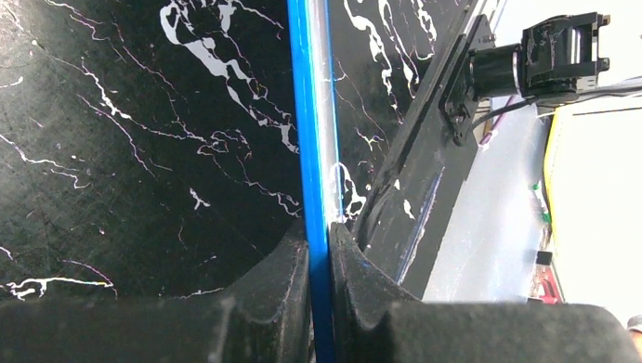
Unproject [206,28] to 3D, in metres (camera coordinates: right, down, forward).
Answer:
(-0.067, -0.090, 0.237)

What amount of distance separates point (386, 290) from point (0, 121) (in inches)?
6.81

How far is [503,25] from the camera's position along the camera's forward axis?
2.094 ft

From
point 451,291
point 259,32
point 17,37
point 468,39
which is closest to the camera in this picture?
point 17,37

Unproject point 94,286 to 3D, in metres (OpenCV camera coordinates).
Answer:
(-0.108, 0.050, 0.191)

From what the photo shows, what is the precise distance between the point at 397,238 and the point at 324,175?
0.982 ft

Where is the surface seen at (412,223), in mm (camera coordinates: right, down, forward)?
(97, 44, 423)

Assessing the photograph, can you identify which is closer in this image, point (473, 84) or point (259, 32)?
point (259, 32)

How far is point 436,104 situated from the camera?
46.3 centimetres

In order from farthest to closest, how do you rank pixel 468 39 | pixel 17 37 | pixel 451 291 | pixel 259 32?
pixel 468 39, pixel 451 291, pixel 259 32, pixel 17 37

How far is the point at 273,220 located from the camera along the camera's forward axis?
276 millimetres

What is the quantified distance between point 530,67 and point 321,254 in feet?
1.44

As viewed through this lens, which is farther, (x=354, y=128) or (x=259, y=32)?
(x=354, y=128)

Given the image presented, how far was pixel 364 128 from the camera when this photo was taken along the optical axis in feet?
1.17

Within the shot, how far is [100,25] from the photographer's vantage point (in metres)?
0.19

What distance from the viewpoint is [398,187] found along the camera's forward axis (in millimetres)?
403

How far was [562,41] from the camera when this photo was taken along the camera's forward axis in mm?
419

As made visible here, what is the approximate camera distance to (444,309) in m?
0.03

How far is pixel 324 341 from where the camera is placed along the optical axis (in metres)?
0.11

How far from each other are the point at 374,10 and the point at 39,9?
0.27 metres

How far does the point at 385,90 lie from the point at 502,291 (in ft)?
1.45

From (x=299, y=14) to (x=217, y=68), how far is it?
15.1 centimetres

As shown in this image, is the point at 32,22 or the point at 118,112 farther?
the point at 118,112
